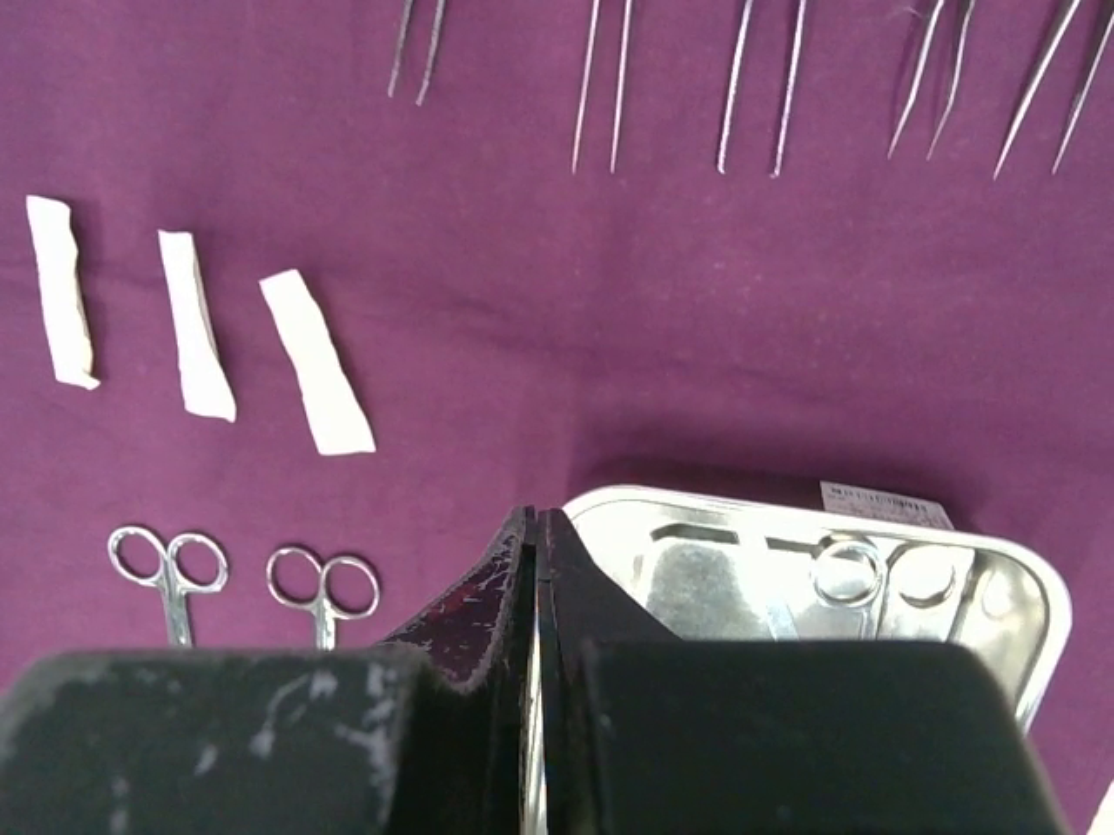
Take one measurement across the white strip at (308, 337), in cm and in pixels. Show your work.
True size: about 6.9 cm
Opposite edges: (285, 271), (348, 452)
Size in the image = sqrt((348 - 285)^2 + (452 - 271)^2) = 192 px
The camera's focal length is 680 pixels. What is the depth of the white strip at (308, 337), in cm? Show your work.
Depth = focal length * true size / size in the image = 680 * 6.9 / 192 = 24.4 cm
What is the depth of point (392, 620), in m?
0.283
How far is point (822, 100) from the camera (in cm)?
20.1
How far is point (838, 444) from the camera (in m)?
0.233
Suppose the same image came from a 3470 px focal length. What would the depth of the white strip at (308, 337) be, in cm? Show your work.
Depth = focal length * true size / size in the image = 3470 * 6.9 / 192 = 124.7 cm
